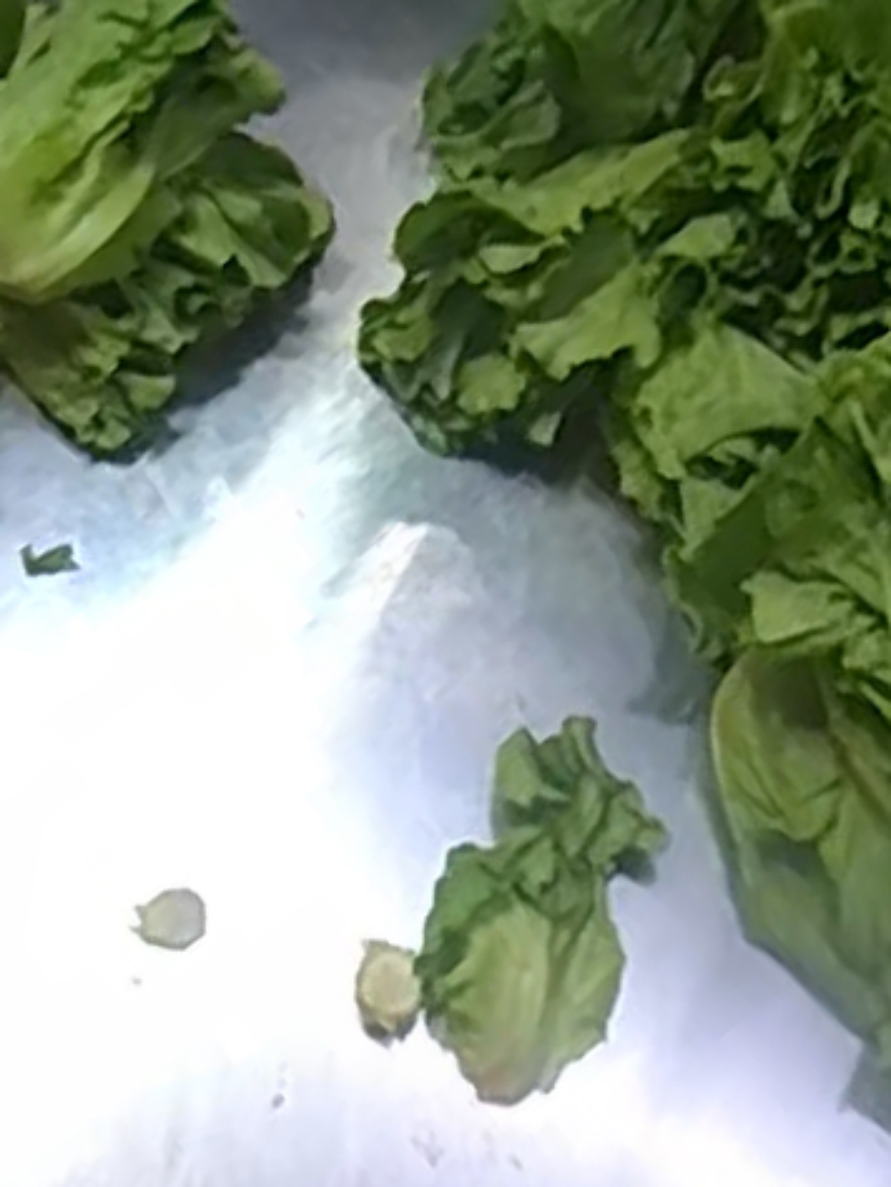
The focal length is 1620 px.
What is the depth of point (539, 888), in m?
0.525
